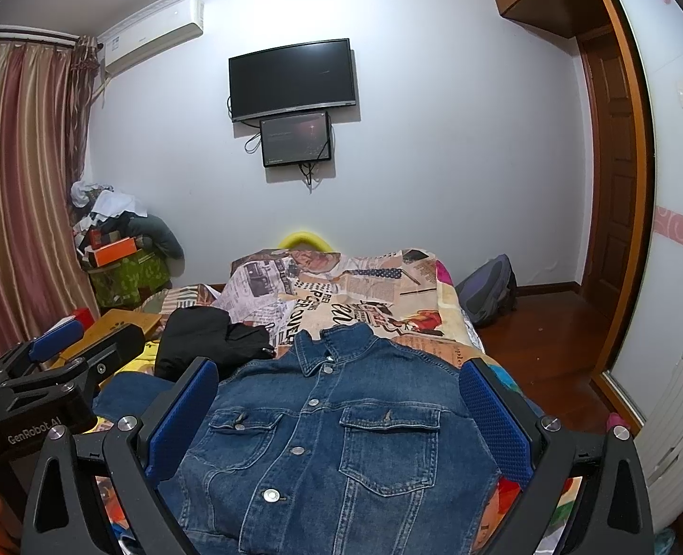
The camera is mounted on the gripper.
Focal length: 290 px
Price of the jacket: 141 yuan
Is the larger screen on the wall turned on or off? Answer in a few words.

Turned off

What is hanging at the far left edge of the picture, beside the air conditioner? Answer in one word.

Curtain

What distance is the spot at [534, 173] from the camera at?

1.57 meters

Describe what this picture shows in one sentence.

A blue denim jacket is laid out on a bed with a patterned cover in a bedroom, with black gripper arms with blue pads in the foreground and two dark screens on the wall.

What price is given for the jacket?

The jacket's price is 141 yuan.

